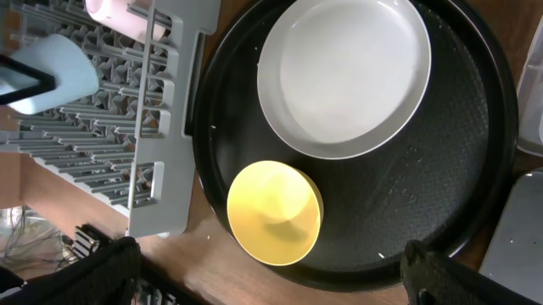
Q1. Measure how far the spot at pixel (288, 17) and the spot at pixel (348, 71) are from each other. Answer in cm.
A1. Around 9.6 cm.

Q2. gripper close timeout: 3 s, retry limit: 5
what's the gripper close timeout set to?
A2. The gripper close timeout is 3 s.

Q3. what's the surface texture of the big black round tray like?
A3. speckled with small light spots

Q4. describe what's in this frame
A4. A white oval-looking dish and a yellow cup or bowl sit on a round black tray, next to a grey dish rack holding cups, with dark gripper parts at the bottom edge.

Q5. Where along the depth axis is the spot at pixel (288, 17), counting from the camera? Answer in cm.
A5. Around 32.3 cm.

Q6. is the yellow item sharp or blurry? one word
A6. Sharp

